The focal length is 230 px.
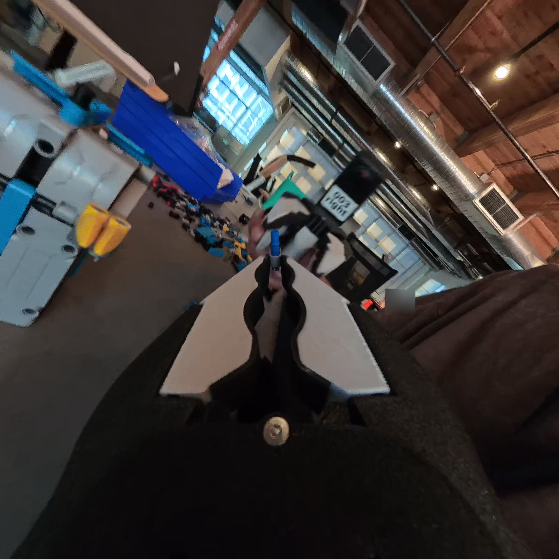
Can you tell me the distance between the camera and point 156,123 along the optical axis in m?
0.53

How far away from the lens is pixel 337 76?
13.774 ft

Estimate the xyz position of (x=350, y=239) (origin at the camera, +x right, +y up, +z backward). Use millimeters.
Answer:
(502, 284, -1661)

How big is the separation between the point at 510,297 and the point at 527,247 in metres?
4.46

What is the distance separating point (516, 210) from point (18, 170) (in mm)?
4520

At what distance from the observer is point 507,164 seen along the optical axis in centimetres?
328.1

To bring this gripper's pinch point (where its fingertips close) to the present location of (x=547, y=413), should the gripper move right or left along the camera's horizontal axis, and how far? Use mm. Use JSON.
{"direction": "right", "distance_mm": 250}

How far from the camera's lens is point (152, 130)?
1.750 feet

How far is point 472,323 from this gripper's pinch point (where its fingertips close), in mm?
329

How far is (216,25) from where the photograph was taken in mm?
4470

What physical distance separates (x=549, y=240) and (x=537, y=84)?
244.9 cm

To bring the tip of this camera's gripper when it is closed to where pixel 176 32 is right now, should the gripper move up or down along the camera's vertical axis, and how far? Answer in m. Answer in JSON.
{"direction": "up", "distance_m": 0.437}

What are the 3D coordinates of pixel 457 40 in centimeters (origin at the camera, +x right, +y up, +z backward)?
(193.6, 259.9, -255.5)

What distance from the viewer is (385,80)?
2954 millimetres

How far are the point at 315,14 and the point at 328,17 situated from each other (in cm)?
4.2

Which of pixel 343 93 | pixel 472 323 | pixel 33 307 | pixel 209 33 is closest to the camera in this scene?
pixel 33 307

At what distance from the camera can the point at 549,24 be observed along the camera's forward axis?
1987mm

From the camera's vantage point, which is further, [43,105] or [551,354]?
[551,354]

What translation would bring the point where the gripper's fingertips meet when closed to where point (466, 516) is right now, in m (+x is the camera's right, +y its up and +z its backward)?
(0.032, -0.055, 0.112)

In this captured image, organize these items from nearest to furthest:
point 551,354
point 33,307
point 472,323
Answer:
point 33,307 → point 551,354 → point 472,323

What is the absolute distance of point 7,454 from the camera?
0.10 metres

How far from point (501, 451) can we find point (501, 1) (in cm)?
367.1

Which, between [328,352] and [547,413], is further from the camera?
[547,413]

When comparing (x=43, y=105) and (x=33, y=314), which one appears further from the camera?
(x=33, y=314)

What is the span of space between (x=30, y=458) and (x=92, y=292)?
0.370 feet

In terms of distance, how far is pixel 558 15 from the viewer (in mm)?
1911

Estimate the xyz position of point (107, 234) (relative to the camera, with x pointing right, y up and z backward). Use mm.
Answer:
(-63, 17, -86)
